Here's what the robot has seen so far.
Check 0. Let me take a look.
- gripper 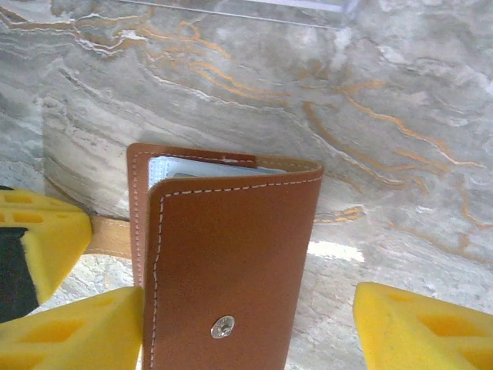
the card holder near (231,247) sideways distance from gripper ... 0.2 inches to the left
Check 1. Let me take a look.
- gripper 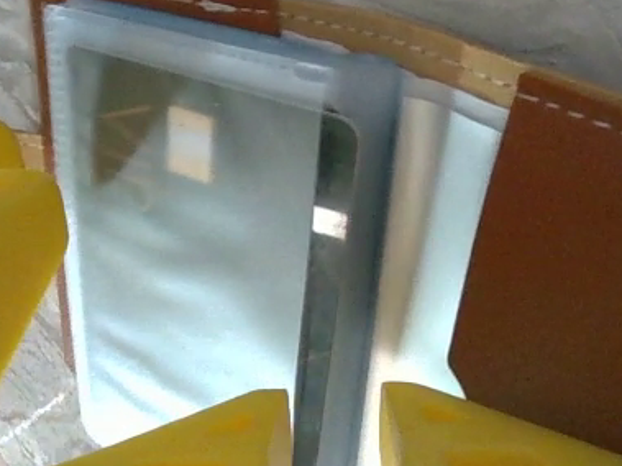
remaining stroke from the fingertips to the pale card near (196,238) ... 0.8 inches
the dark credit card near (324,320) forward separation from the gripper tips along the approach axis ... 0.3 inches
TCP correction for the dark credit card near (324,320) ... 0.1 inches to the left; 0.4 inches up
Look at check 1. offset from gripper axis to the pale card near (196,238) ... 0.9 inches to the left; 0.7 inches up
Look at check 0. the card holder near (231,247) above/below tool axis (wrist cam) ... 0.7 inches up
